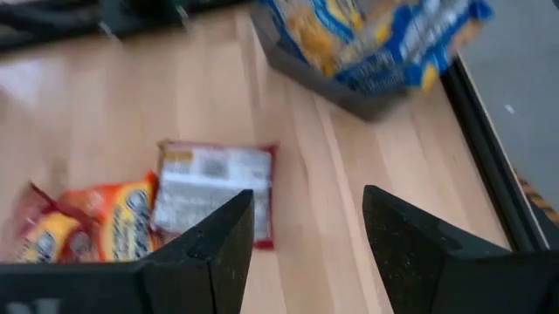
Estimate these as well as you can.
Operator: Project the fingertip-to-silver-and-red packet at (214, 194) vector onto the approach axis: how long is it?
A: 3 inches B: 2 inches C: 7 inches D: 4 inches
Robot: C
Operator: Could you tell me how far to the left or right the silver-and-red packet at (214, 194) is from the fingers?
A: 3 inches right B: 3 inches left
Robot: B
